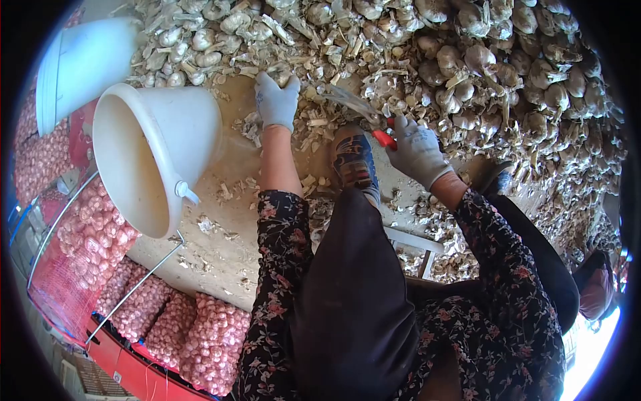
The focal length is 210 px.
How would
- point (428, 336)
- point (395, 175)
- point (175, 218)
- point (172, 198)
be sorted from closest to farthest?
point (428, 336), point (172, 198), point (175, 218), point (395, 175)

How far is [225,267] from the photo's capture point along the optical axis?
2.775ft

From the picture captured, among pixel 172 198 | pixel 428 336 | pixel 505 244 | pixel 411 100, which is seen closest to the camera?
pixel 428 336

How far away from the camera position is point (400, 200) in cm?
51.3

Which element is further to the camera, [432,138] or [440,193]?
[432,138]

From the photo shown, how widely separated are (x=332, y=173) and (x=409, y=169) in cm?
22.6

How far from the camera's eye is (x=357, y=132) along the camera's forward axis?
0.40m

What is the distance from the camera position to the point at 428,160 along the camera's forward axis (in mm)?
293

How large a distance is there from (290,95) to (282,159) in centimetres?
12.2

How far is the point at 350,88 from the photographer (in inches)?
14.49

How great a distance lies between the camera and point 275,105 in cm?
32.2

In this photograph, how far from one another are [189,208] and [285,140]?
0.56 metres

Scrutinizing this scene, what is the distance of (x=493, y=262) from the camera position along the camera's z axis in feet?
0.73

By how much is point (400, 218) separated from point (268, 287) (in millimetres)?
432

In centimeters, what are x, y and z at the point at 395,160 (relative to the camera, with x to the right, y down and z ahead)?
(13.0, -8.2, 33.7)

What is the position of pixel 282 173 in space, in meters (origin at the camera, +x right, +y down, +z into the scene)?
(-0.062, -0.054, 0.317)

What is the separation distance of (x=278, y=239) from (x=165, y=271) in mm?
1351

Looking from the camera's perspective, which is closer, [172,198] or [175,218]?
[172,198]

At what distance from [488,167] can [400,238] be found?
331 mm

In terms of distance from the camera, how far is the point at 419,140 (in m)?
0.30

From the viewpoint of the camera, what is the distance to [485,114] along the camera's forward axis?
29.5 cm

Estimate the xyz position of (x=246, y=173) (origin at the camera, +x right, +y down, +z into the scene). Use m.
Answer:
(-0.201, -0.091, 0.524)

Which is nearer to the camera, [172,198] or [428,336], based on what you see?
[428,336]
